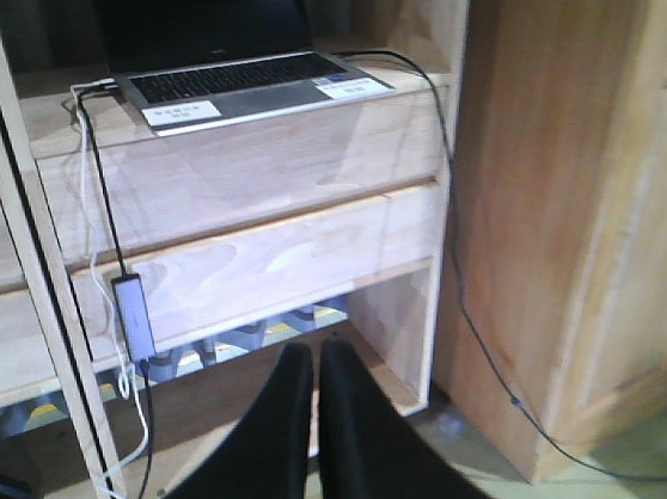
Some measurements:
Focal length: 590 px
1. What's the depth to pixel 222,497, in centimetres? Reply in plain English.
Pixel 222,497 appears at a camera distance of 6.7 centimetres.
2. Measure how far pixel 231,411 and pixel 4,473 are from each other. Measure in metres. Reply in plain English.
The vector from pixel 231,411 to pixel 4,473 has a length of 0.409 metres.
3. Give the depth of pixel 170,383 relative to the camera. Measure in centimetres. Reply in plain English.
Pixel 170,383 has a depth from the camera of 125.0 centimetres.
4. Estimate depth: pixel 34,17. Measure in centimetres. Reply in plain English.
In camera coordinates, pixel 34,17 has a depth of 88.4 centimetres.
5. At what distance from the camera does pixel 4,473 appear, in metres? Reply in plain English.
Pixel 4,473 appears at a camera distance of 1.045 metres.
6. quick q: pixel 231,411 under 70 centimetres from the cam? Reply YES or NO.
NO
